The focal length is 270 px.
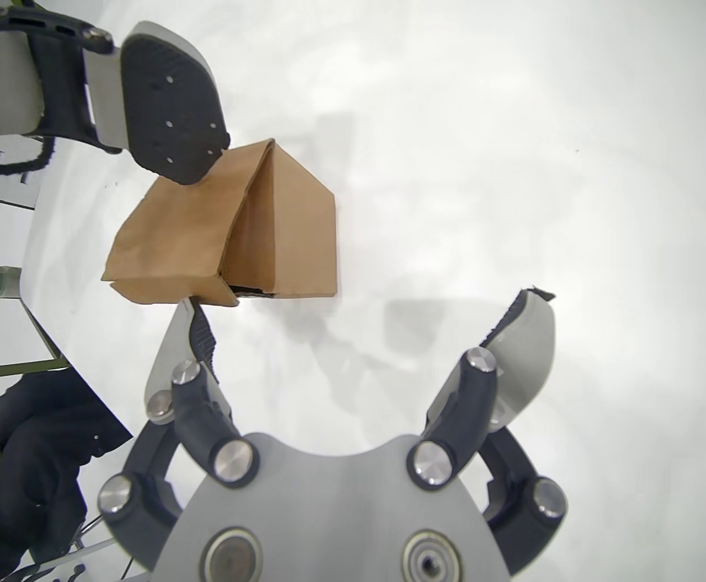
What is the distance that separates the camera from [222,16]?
0.869 ft

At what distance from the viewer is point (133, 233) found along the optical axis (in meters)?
0.143

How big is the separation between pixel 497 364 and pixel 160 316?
0.313 m

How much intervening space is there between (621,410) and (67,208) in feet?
2.038

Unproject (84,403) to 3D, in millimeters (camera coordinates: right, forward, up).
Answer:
(-654, 656, -302)

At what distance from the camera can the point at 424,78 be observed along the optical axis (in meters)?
0.190

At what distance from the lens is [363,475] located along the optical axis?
59 millimetres

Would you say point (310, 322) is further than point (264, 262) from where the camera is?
Yes

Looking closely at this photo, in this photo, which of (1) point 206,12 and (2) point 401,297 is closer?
(2) point 401,297

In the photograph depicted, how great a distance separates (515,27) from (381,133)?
0.116 metres

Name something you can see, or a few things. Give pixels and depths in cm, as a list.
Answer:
- brown carton (287, 232): 15.2 cm

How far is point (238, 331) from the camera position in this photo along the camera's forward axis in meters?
0.245

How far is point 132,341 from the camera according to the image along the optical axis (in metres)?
0.298

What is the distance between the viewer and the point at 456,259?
181mm

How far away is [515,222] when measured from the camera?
16.8 centimetres

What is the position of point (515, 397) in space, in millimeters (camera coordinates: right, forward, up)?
(57, 84, -36)

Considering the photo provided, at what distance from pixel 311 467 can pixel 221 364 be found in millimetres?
221

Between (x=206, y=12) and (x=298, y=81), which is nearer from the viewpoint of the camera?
(x=298, y=81)
